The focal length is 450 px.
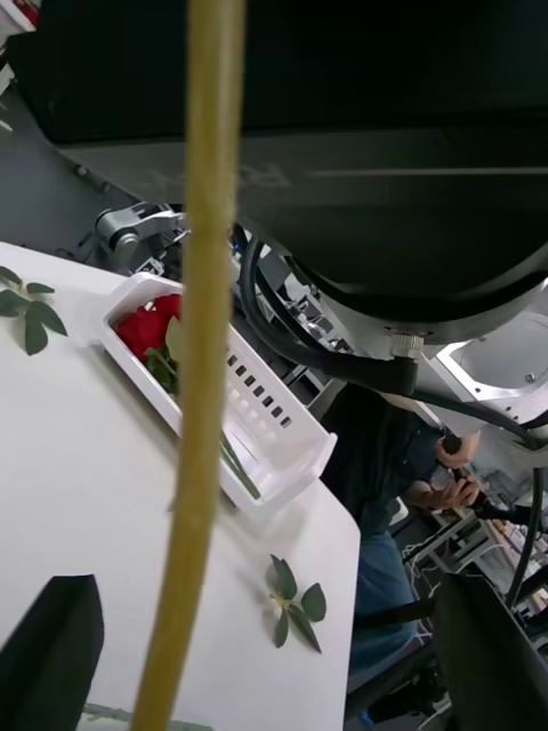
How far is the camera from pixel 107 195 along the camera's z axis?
4871 mm

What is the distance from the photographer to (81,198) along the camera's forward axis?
13.594 ft

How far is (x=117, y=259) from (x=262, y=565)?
1800mm

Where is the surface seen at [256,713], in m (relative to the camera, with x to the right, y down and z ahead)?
(-0.013, 0.293, 0.373)

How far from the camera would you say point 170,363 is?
643 mm

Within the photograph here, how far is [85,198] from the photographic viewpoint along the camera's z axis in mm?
4242

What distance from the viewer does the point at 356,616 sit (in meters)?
1.318

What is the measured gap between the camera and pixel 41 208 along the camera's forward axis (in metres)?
3.205

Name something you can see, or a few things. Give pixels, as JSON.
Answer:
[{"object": "stem", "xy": [200, 376]}]

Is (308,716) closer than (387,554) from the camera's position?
Yes

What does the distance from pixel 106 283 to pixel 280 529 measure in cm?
54.1

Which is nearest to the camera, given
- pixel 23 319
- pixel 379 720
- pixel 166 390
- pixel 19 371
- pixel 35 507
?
pixel 35 507

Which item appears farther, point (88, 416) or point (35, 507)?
point (88, 416)

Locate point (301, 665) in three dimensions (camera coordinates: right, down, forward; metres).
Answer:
(0.032, 0.313, 0.463)

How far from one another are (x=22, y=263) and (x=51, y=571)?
473 millimetres

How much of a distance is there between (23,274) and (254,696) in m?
0.574

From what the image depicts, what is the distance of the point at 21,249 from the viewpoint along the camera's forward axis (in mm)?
666

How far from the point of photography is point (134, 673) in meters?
0.315
